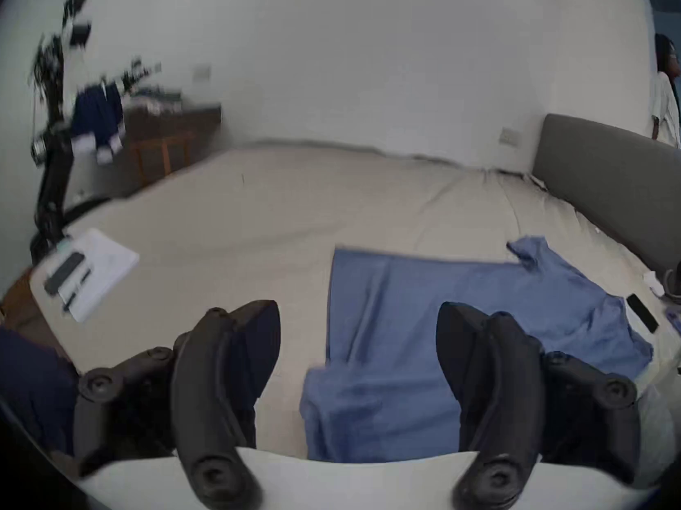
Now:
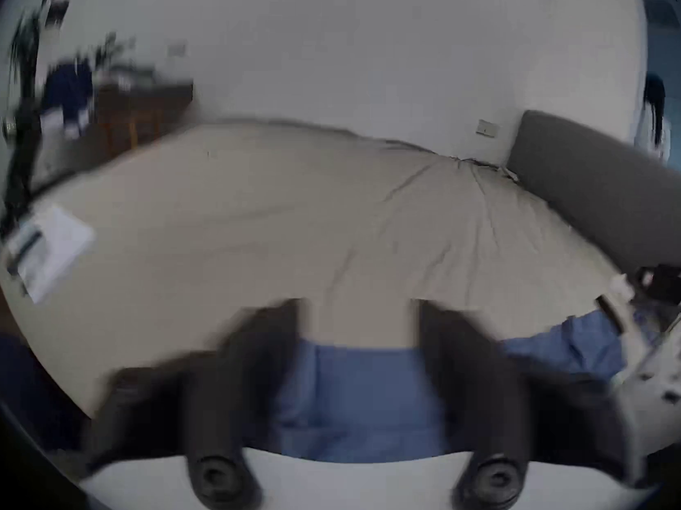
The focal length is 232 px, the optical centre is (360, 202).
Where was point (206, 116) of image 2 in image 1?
[235, 140]
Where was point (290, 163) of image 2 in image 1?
[323, 183]
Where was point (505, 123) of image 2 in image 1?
[527, 130]
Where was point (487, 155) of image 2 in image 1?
[512, 164]
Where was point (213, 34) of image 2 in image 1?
[237, 61]
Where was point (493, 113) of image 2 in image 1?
[514, 120]
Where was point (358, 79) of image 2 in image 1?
[380, 98]
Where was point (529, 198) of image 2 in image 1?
[556, 203]
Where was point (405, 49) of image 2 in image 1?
[423, 65]
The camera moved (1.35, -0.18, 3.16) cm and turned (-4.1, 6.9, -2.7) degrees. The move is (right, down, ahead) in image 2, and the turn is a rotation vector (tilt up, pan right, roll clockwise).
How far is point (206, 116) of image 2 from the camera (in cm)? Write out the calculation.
Match in image 1: (235, 140)
Lens distortion: too large to triangulate
Estimated depth ≈ 126.7 cm
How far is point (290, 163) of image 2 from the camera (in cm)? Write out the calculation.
Match in image 1: (323, 183)
Lens distortion: small
Corrected for the turn = (323, 183) rotated by (4.1, -6.9, 2.7) degrees = (295, 163)
Parallax in x = 295 - 290 = 5 px, too small to triangulate
Estimated depth ≈ 72.3 cm
